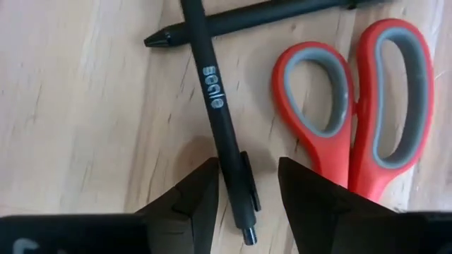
Question: What's the left-right, up-down, front-back correction to get the jaws on the black pen at <217, 111>?
Answer: 1.6 cm to the left; 2.7 cm up; 0.2 cm forward.

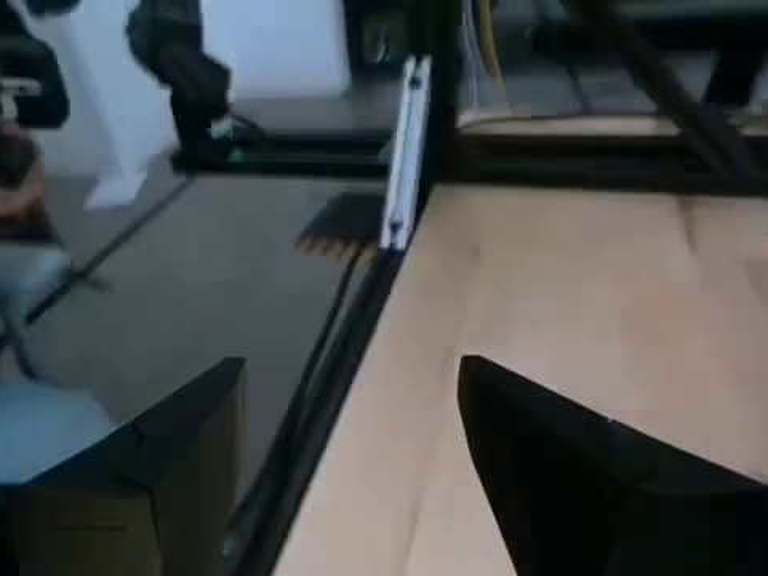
Question: What's the left-right, up-down, front-back correction to get the jaws on the frame rail at <405, 144>?
Answer: 5.8 cm to the right; 2.2 cm up; 29.6 cm forward.

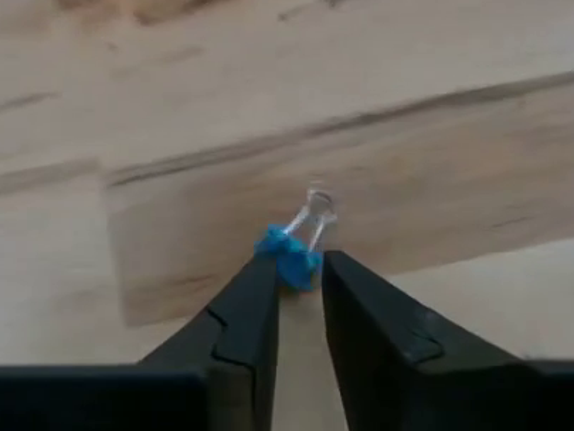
Question: What's the left-right, up-down, front-back correction to get the jaws on the tiny blue binder clip at <291, 254>?
Answer: 0.4 cm to the left; 0.1 cm up; 0.5 cm forward.

